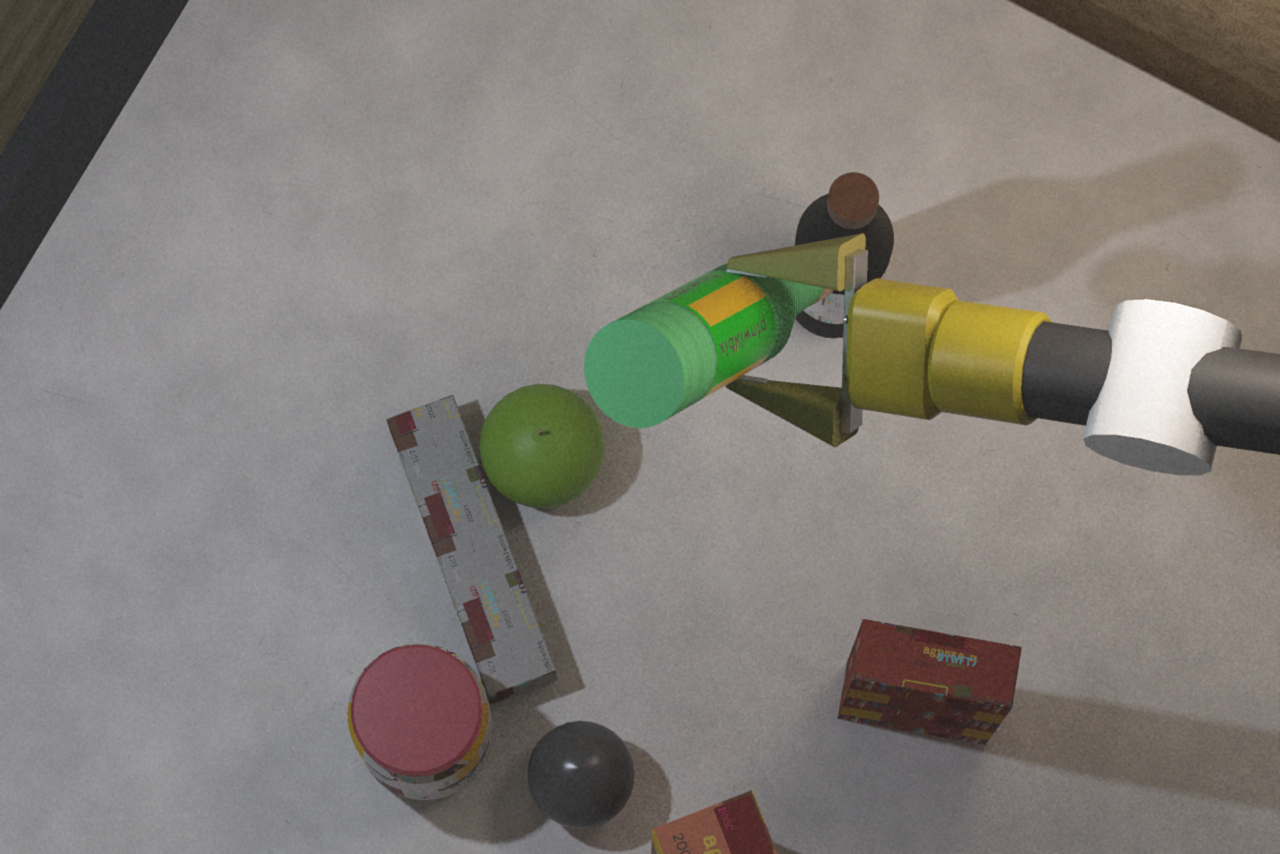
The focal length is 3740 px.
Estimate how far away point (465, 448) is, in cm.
235.8
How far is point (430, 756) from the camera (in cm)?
224.3
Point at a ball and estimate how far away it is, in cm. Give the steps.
Pixel: (581, 774)
Opposite edges: (543, 736), (618, 812)
Size in the image = sqrt((618 - 543)^2 + (812 - 736)^2) = 107 px
True size ≈ 6.6 cm
Depth = focal length * true size / size in the image = 3740 * 6.6 / 107 = 230.7 cm
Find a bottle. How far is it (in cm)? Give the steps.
Pixel: (691, 343)
Opposite edges: (679, 287), (733, 380)
Size in the image = sqrt((733 - 679)^2 + (380 - 287)^2) = 108 px
True size ≈ 5.8 cm
Depth = focal length * true size / size in the image = 3740 * 5.8 / 108 = 200.9 cm
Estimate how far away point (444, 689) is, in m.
2.25
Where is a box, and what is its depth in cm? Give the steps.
Pixel: (472, 549)
Opposite edges: (420, 407), (524, 691)
Size in the image = sqrt((524 - 420)^2 + (691 - 407)^2) = 302 px
True size ≈ 19.2 cm
Depth = focal length * true size / size in the image = 3740 * 19.2 / 302 = 237.8 cm
